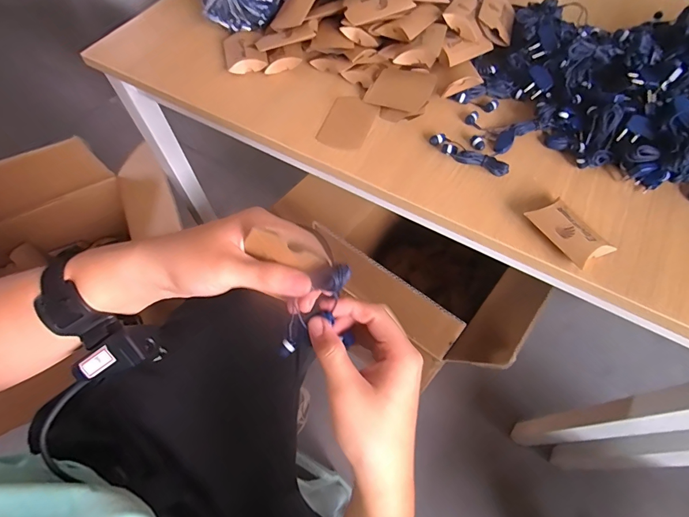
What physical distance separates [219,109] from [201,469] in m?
0.43

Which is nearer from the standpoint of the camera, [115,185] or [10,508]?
[10,508]

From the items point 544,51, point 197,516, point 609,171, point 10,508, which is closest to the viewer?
point 10,508

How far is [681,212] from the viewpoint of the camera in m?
0.41

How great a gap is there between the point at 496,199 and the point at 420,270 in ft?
1.98

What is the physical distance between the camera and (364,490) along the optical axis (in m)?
0.26

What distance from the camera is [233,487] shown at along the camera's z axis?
1.403 feet

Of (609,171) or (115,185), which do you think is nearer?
(609,171)

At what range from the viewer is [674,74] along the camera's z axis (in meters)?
0.41

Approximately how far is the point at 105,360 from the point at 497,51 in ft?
1.82

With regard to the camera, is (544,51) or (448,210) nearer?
(448,210)

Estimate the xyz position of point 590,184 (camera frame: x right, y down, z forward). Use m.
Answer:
(0.267, -0.080, 0.421)

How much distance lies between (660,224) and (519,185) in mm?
142

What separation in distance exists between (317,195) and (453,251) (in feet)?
1.26

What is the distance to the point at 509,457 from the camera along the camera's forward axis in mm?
901

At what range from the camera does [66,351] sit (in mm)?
321

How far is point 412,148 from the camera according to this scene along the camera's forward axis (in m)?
0.46

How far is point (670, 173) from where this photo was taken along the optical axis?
1.318 feet

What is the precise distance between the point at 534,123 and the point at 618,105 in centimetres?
8.2

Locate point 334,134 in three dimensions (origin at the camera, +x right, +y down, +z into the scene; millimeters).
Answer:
(-12, -150, 469)

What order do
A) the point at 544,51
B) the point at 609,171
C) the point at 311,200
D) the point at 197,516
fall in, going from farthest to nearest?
the point at 311,200
the point at 544,51
the point at 609,171
the point at 197,516

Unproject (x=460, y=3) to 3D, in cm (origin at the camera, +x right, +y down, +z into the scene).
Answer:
(15.0, -32.9, 50.0)

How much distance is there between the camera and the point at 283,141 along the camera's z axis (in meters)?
0.46
